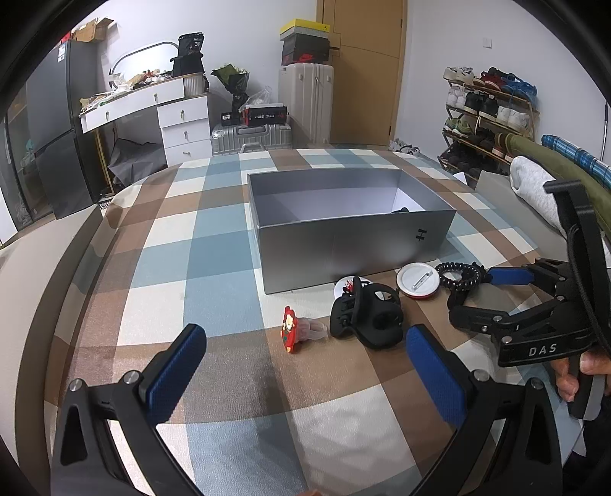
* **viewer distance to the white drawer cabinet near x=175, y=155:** 1298 millimetres
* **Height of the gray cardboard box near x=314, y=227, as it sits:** 64 millimetres
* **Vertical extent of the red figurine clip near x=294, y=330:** 24 millimetres
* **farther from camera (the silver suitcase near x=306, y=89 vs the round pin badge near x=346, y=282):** the silver suitcase
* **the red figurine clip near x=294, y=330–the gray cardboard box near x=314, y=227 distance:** 69 millimetres
